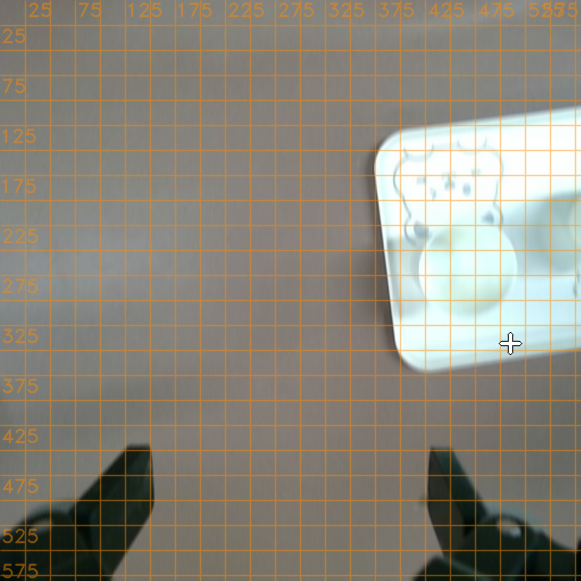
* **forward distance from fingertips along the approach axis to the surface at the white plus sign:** 0.287 m
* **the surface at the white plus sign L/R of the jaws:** Right
